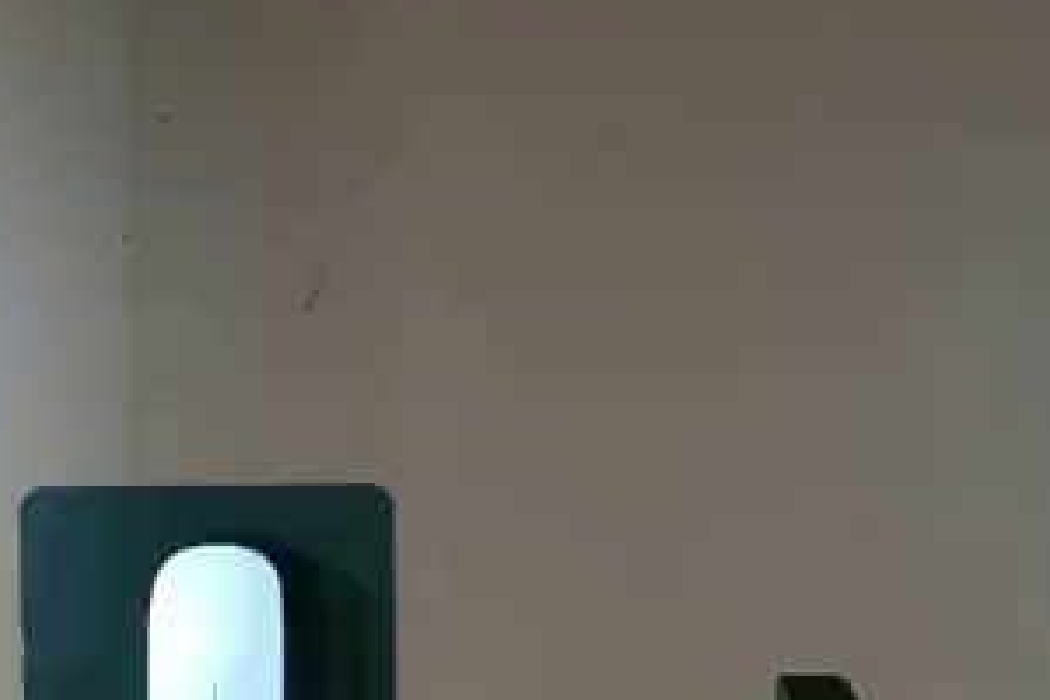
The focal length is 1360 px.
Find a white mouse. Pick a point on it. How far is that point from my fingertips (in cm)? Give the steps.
Where the fingertips would meet: at (388, 687), depth ≈ 15.6 cm
White mouse: at (215, 607), depth ≈ 56.6 cm
Ahead = object depth − fingertip depth = 56.6 − 15.6 = 41.0 cm
Right of the fingertips ≈ -9.5 cm
Down from the fingertips ≈ 11.0 cm
Straight-line distance = √(ahead² + right² + down²) = √(41.0² + (-9.5)² + 11.0²) = 43.5 cm
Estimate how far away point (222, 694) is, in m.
0.57
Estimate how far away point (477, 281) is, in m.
0.59
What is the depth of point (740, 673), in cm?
59.6
